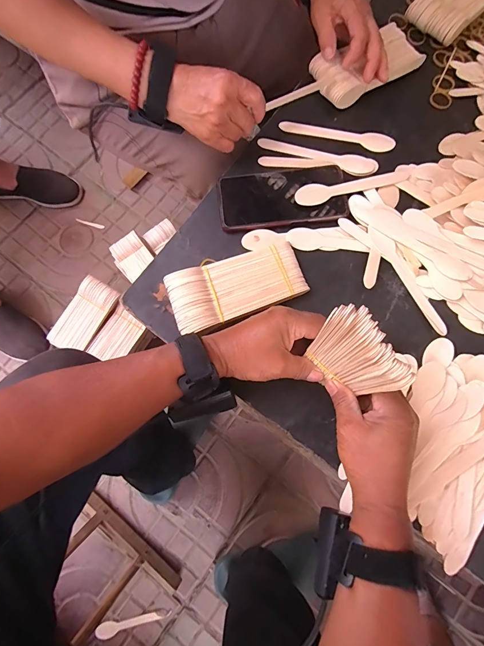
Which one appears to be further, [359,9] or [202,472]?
[202,472]

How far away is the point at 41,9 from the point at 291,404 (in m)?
0.480

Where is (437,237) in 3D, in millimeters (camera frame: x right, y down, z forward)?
(244, -106, 399)

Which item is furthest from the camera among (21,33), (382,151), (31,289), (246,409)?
(31,289)

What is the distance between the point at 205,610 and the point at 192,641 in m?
0.062

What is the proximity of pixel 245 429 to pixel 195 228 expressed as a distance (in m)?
0.525

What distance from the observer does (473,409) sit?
34.8 cm

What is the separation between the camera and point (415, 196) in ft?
1.391

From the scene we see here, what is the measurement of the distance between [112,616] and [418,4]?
4.135 feet

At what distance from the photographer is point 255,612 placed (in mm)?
487

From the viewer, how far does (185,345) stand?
0.299 m

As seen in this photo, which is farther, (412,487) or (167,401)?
(412,487)

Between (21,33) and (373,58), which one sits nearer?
(21,33)

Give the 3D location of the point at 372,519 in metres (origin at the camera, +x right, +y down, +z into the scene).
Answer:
(0.106, 0.159, 0.264)

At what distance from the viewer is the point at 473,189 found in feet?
1.315

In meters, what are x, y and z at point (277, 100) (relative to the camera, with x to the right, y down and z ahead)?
(0.047, -0.291, 0.421)

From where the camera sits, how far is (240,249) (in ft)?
1.351

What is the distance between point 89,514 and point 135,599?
0.208 meters

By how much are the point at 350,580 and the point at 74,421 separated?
0.244 m

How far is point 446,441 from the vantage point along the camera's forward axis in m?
0.345

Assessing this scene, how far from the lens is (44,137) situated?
102.4cm

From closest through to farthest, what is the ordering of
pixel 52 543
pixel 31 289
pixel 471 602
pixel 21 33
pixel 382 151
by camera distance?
pixel 21 33, pixel 52 543, pixel 382 151, pixel 471 602, pixel 31 289

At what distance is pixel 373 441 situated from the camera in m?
0.281
